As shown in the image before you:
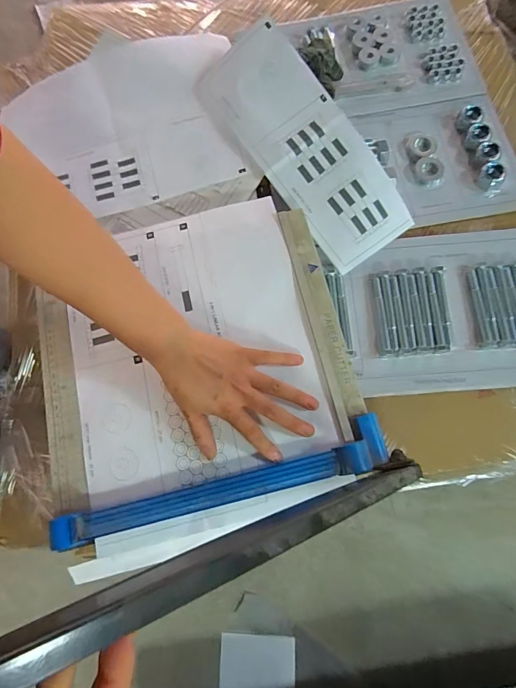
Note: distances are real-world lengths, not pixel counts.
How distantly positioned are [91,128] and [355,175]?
0.434 m

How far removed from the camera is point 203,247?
508 millimetres

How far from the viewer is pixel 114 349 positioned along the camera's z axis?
482 millimetres

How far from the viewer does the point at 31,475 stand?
1.723 ft

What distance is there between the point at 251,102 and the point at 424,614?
1.216 m

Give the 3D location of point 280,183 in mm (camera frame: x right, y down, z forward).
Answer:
(34, -236, 548)

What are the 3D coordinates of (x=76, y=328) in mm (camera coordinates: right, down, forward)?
(-233, -20, 492)

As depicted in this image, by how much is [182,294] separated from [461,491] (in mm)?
963

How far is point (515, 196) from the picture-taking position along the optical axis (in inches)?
21.44

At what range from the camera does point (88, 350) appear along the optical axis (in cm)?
48.4

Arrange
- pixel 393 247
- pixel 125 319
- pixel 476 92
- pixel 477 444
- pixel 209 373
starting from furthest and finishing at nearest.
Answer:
pixel 476 92 > pixel 393 247 > pixel 477 444 > pixel 209 373 > pixel 125 319

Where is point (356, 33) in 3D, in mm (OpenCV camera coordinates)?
(167, -527, 623)

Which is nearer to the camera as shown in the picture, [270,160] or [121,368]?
[121,368]

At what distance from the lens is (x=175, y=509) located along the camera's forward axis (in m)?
0.416

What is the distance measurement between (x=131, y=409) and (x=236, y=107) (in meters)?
0.464

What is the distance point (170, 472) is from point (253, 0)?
845mm

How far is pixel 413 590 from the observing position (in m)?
0.985

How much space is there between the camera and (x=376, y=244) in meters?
0.533

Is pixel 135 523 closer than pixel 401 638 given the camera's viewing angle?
Yes

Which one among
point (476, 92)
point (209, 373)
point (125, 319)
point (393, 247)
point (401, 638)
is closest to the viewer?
point (125, 319)

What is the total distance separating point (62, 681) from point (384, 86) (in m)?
0.775

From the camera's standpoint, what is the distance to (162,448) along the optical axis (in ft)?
1.466

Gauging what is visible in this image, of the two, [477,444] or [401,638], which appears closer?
[477,444]
